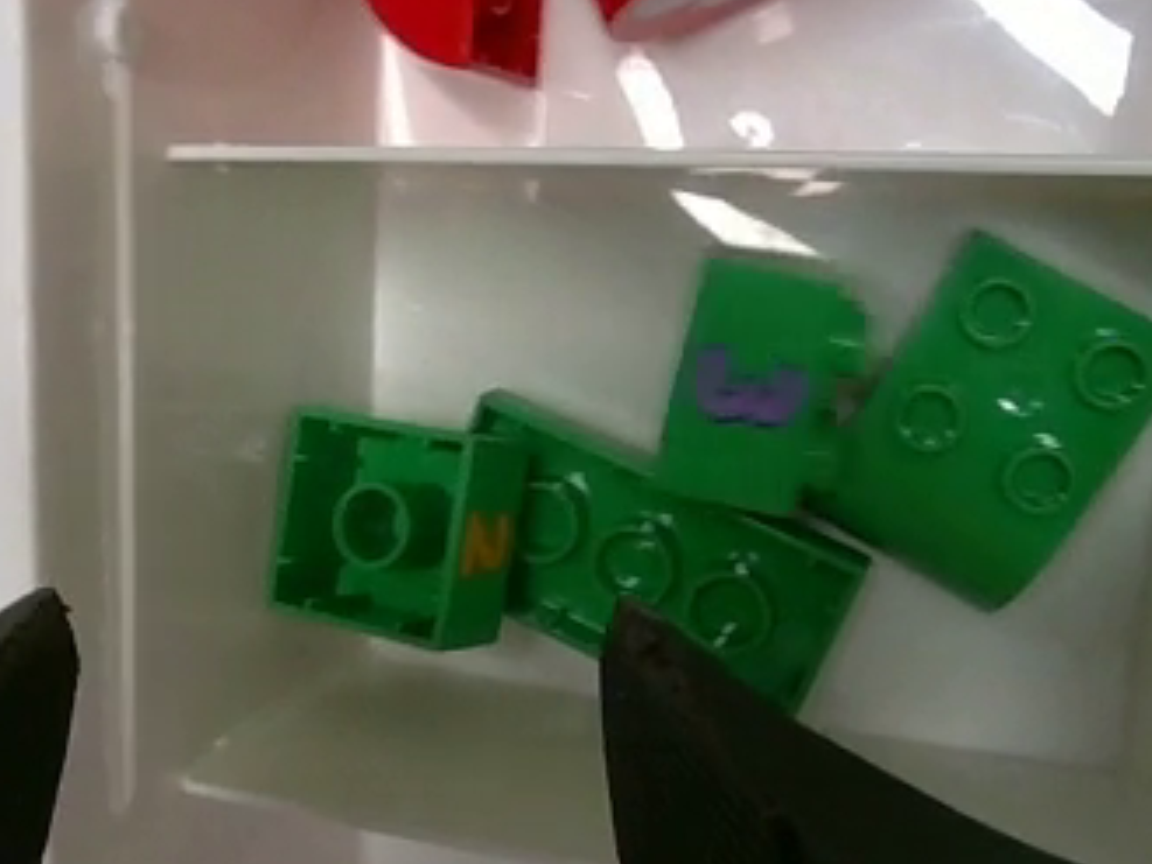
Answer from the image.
[INFO] the green brick located at x=1024, y=386 distance to camera (m): 0.178
[INFO] estimated width of the green brick located at x=1024, y=386 (m): 0.031
